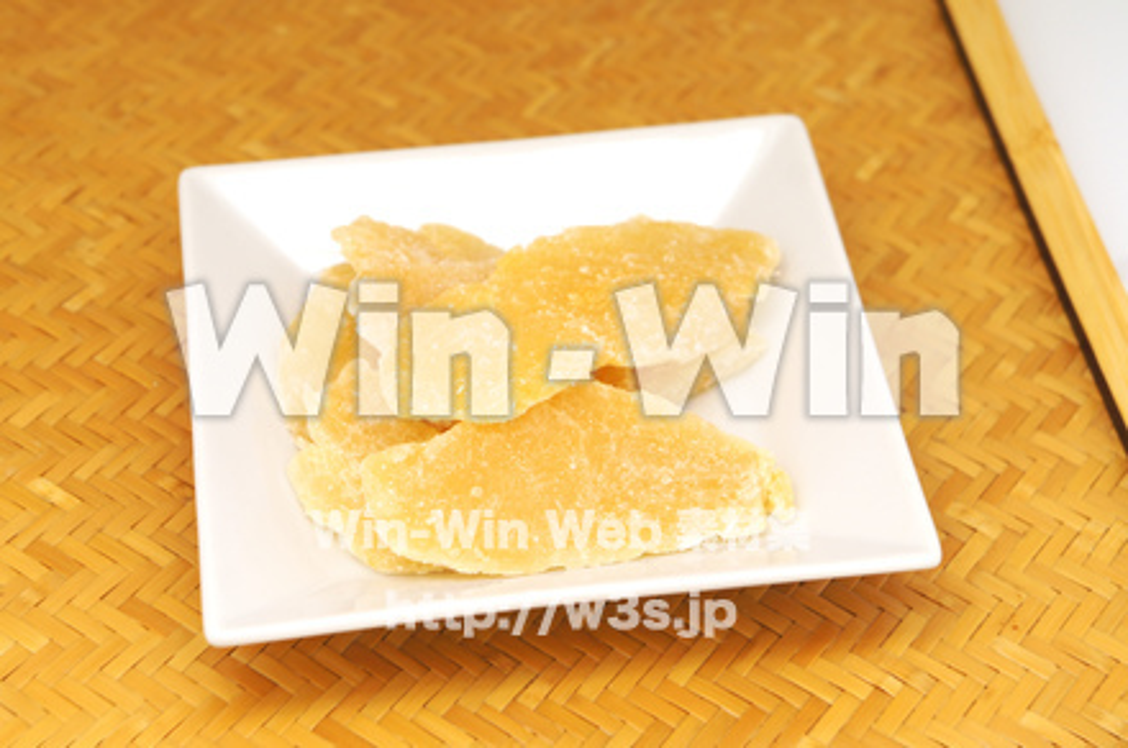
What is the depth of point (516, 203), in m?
0.564
